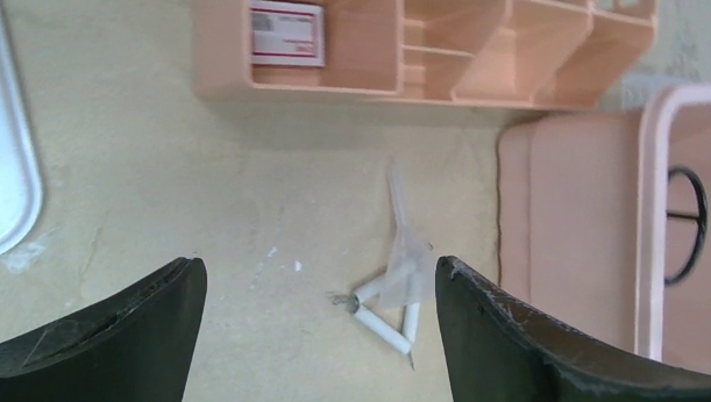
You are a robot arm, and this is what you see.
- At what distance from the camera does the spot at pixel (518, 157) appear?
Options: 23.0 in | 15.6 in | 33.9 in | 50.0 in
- 15.6 in
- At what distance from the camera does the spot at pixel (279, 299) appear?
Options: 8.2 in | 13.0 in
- 13.0 in
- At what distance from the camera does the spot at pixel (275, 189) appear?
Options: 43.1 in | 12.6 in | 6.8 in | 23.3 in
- 12.6 in
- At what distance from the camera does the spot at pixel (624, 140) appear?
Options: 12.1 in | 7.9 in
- 12.1 in
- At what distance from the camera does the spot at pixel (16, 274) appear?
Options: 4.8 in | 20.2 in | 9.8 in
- 9.8 in
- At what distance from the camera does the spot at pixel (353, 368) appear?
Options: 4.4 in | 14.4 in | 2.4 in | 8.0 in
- 14.4 in
